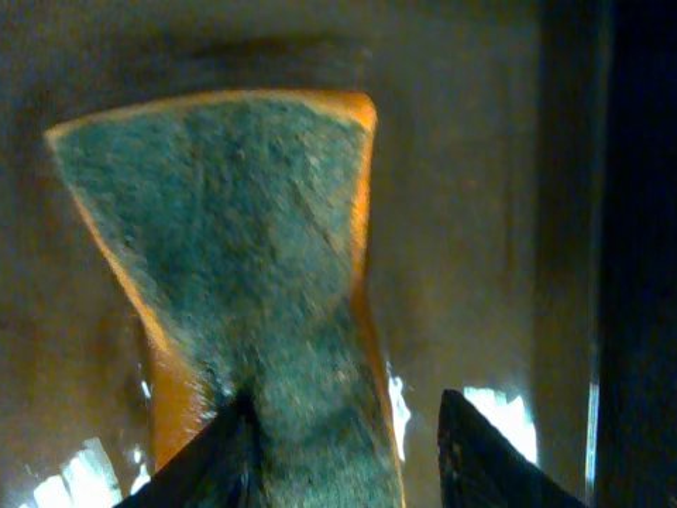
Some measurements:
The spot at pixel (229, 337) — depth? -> 8.0 cm
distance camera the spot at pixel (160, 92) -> 9.4 cm
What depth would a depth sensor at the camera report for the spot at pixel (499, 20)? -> 10.1 cm
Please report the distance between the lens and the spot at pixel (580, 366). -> 12.4 cm
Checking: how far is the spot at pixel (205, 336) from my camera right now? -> 8.0 cm
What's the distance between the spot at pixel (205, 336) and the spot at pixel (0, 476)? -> 7.1 cm
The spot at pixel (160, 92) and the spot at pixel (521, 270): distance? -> 9.3 cm
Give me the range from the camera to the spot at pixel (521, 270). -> 11.5 cm
